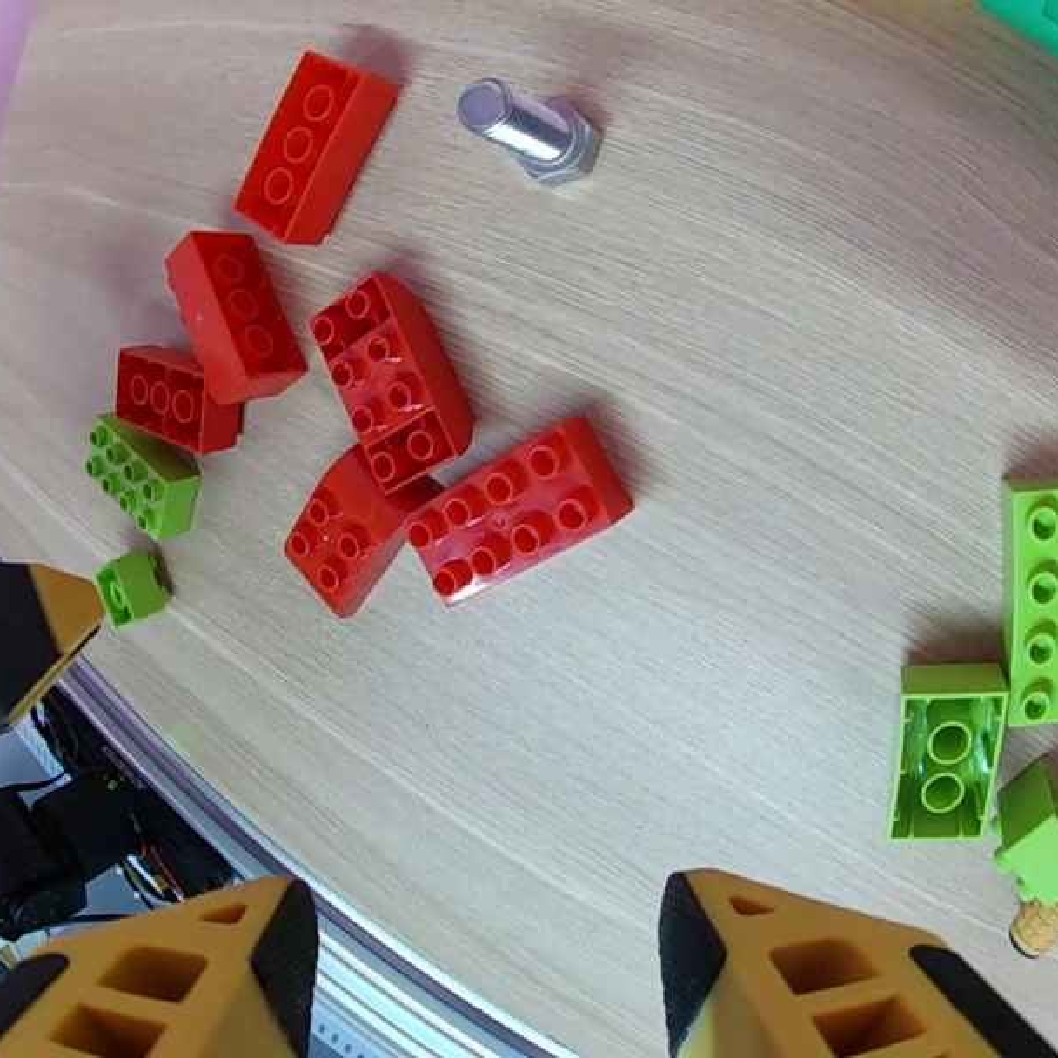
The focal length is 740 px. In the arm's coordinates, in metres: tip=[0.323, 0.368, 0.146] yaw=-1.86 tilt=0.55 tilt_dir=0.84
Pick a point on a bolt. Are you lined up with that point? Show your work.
Bolt: at (533, 131)
Going straight down, the gripper lands at: (716, 610)
Error right in the image ≈ -0.042 m
Error up in the image ≈ 0.129 m
Image right, in the arm's axes = (cos(yaw), sin(yaw)) = (cos(-1.86), sin(-1.86)) = (-0.285, -0.958)
Image up, in the arm's axes = (-sin(yaw), cos(yaw)) = (0.958, -0.285)
Move = error right × image right + error up × image up = -0.042 × (-0.285, -0.958) + 0.129 × (0.958, -0.285) = (0.136, 0.003) m
New position = tip + move = (0.323, 0.368) + (0.136, 0.003) = (0.459, 0.371) m
Length of the move = √(0.136² + 0.003²) = 0.136 m
Lined up (within 0.02 m)? 0.136 ≥ 0.02, so no
